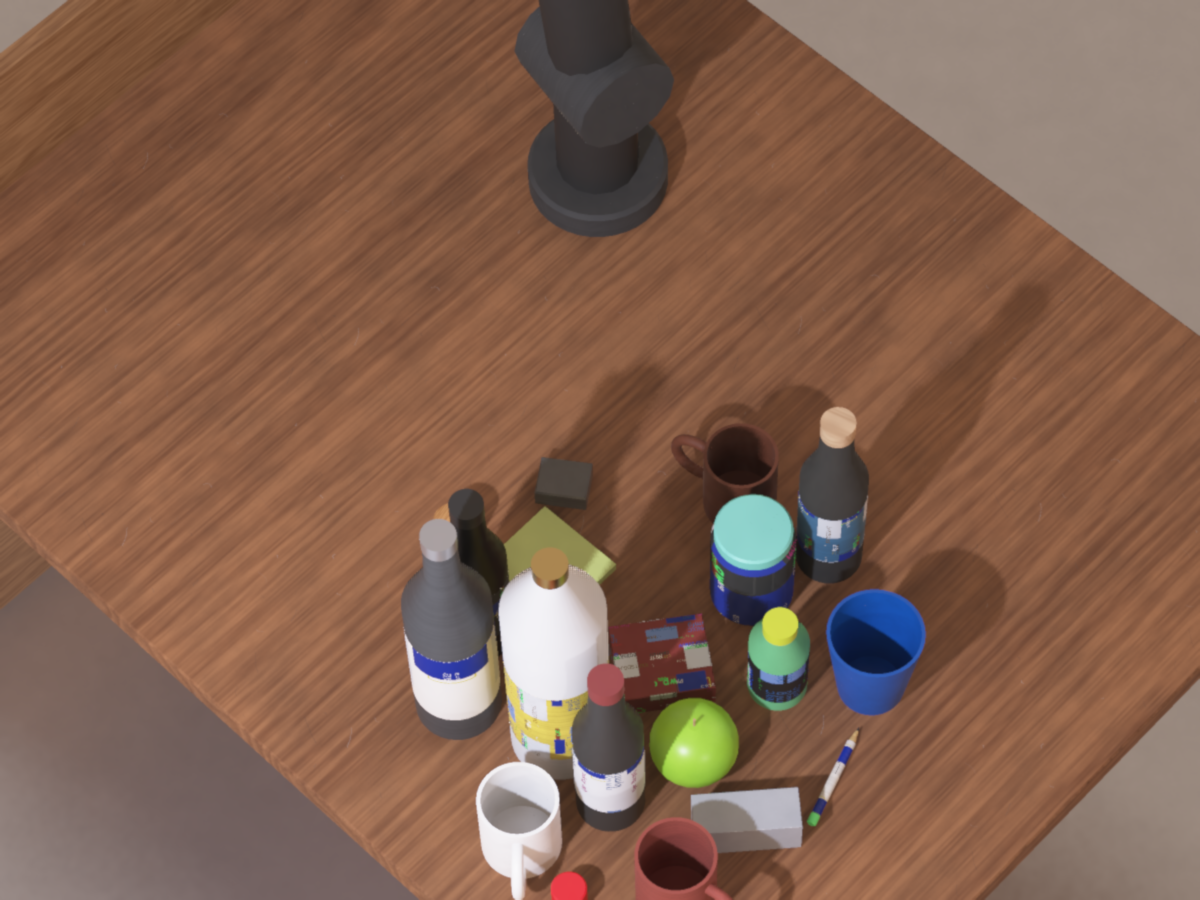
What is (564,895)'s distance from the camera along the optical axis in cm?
297.3

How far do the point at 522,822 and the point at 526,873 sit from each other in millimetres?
51

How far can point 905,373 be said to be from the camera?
10.693 ft

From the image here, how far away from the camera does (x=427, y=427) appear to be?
324.1 cm

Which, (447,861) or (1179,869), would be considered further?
(1179,869)

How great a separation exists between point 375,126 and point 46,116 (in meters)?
0.314

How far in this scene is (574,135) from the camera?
3251 mm

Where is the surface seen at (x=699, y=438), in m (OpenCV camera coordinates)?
(0.089, -0.010, 3.146)

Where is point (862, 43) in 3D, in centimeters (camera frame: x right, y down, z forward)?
(31.7, -49.1, 426.3)

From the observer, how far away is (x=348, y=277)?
3.325 m

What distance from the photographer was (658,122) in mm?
3408

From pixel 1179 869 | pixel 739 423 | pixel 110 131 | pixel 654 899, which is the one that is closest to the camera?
pixel 654 899

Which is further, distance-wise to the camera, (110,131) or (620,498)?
(110,131)

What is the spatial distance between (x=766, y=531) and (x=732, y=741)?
184 mm

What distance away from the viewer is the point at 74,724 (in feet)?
12.549

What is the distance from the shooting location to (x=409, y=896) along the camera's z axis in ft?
12.190

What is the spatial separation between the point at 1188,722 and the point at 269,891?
3.277 ft

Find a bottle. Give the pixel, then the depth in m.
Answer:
[608,754], 2.908 m
